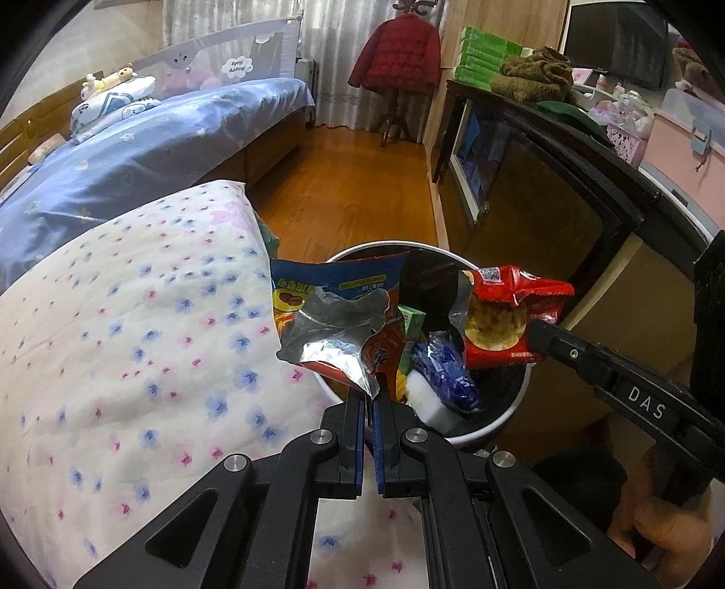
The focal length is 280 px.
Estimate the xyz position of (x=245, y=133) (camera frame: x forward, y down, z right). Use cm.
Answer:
(84.2, -68.2, -46.7)

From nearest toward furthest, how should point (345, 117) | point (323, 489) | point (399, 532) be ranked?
point (323, 489)
point (399, 532)
point (345, 117)

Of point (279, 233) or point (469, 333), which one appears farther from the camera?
point (279, 233)

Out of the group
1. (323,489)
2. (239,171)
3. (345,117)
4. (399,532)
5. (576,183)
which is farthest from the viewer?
(345,117)

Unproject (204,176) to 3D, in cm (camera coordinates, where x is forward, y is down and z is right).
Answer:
(71.1, -42.9, -52.0)

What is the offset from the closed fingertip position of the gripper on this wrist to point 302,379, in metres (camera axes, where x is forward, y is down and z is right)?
(0.026, 0.005, -0.038)

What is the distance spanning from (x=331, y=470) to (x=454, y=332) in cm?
27.2

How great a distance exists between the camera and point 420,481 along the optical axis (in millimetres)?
64

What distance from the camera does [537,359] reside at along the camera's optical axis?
0.150m

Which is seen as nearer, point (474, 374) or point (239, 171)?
point (474, 374)

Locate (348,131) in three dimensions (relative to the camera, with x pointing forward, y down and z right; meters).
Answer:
(2.032, -1.528, -0.158)

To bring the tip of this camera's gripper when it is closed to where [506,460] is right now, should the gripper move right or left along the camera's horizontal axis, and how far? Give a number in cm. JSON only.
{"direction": "right", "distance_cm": 3.9}

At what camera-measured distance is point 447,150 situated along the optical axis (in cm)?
102.9

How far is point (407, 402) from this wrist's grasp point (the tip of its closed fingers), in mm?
179

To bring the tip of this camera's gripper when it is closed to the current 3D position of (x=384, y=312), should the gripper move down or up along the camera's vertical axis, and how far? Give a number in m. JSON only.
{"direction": "up", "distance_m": 0.034}

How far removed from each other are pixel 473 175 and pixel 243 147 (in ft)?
2.755

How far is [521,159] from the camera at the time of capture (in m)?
0.390

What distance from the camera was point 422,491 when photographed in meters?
0.064

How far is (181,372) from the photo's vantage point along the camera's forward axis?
14.5cm

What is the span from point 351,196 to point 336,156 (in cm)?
57.5

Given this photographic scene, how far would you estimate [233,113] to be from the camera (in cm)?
72.8

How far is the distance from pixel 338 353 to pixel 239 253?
160mm

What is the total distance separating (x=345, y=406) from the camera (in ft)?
0.316

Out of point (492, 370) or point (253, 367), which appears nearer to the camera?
point (253, 367)

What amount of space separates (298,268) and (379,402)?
0.210 ft

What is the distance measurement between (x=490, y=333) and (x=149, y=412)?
0.716 ft

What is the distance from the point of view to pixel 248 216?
0.894 feet
